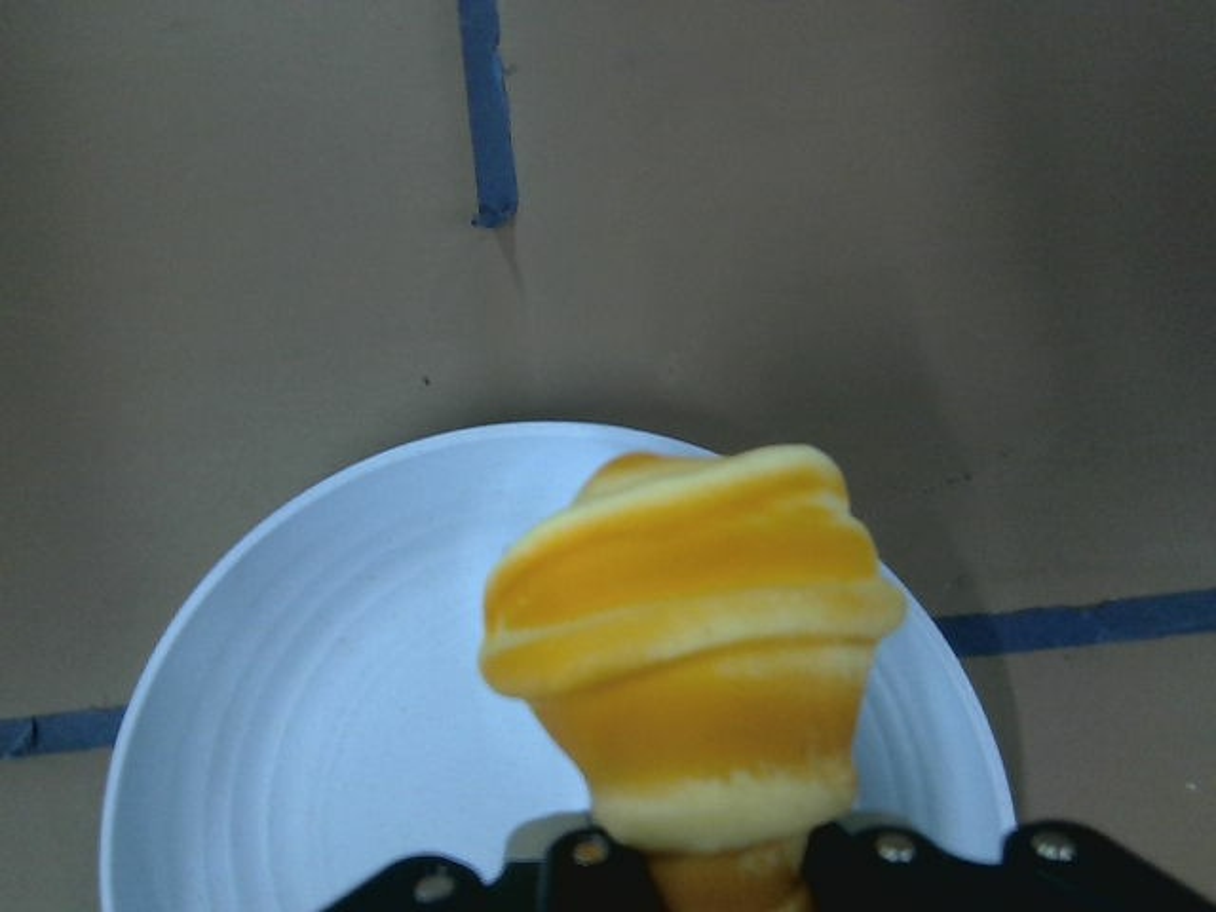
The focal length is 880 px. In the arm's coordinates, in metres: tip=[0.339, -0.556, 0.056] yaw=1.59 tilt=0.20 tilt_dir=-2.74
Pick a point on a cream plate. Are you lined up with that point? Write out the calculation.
Cream plate: at (314, 736)
Where the gripper would land: (676, 774)
Offset right in the image ≈ -0.090 m
Offset up in the image ≈ -0.006 m (measured parallel to the ground, though from here the point appears above the landing spot)
Image right, in the arm's axes = (cos(yaw), sin(yaw)) = (cos(1.59), sin(1.59)) = (-0.019, 1.000)
Image up, in the arm's axes = (-sin(yaw), cos(yaw)) = (-1.000, -0.019)
Move = offset right × image right + offset up × image up = -0.090 × (-0.019, 1.000) + (-0.006) × (-1.000, -0.019) = (0.008, -0.090) m
New position = tip + move = (0.339, -0.556) + (0.008, -0.090) = (0.347, -0.646) m
Length of the move = √(0.008² + (-0.090)²) = 0.090 m
Lined up (within 0.02 m)? 0.090 ≥ 0.02, so no
